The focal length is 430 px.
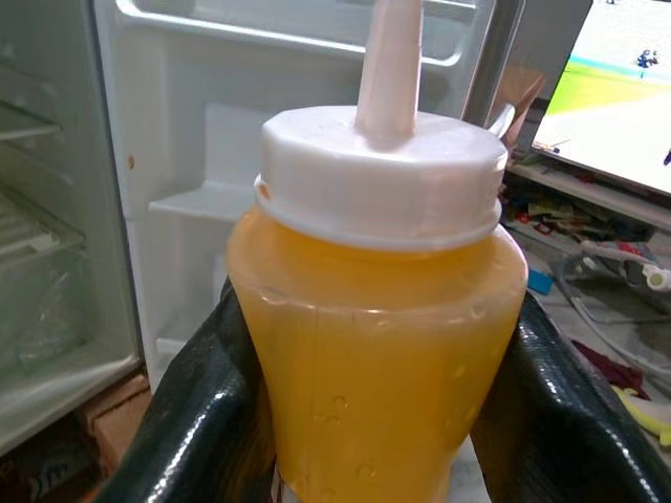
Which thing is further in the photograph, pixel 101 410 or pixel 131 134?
pixel 101 410

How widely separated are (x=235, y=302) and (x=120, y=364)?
0.809 m

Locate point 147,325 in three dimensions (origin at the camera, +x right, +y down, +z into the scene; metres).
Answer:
(-0.260, 0.110, 0.590)

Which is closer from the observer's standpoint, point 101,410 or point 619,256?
point 101,410

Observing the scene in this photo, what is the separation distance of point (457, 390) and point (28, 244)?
727mm

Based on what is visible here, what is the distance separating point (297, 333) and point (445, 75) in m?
0.418

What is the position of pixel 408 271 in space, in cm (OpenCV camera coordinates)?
(1.0, 0.3, 5.7)

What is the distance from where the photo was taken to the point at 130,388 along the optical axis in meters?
0.778

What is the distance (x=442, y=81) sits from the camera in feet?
1.381

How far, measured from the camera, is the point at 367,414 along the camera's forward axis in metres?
0.061

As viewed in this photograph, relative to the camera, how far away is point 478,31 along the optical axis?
1.214 feet

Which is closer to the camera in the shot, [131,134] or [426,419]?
[426,419]

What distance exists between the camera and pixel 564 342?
0.210 feet

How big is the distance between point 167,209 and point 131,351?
388mm

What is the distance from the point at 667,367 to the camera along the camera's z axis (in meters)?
1.363

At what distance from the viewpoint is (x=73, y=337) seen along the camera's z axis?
75.7 cm

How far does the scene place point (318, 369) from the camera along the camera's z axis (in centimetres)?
5.8

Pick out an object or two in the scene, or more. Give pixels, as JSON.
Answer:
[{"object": "bottle", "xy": [377, 314]}]
